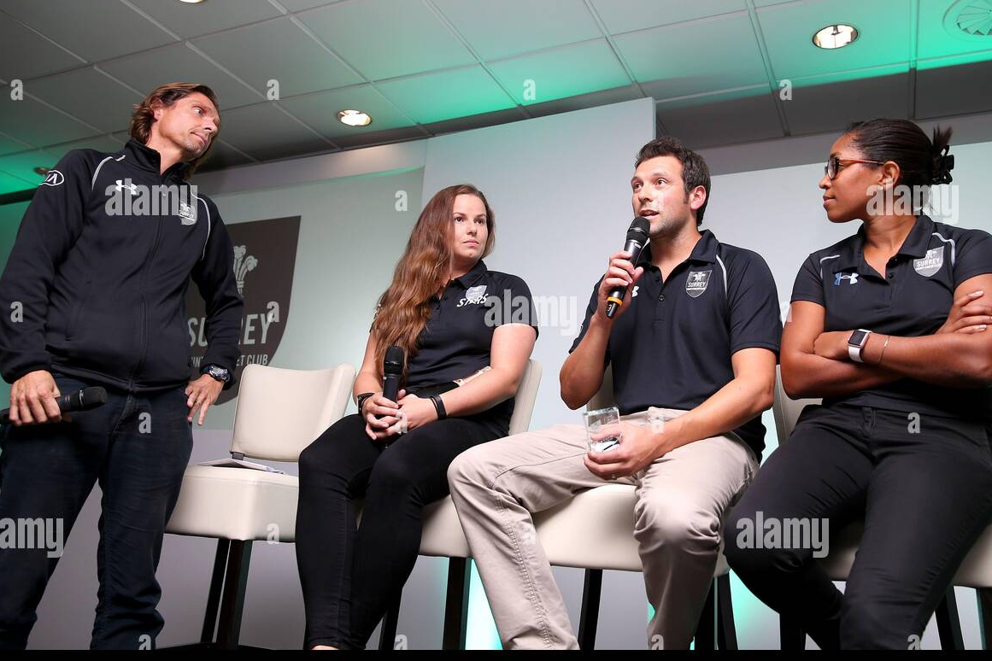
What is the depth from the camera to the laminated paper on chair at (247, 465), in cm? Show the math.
Edge pixels: (200, 463), (283, 471)
Actual size across the line of sight: about 26.0 cm
Apparent size = sqrt((283 - 200)^2 + (471 - 463)^2) = 83 px
Focal length: about 750 px
Depth = focal length * actual size / apparent size = 750 * 26.0 / 83 = 234.9 cm
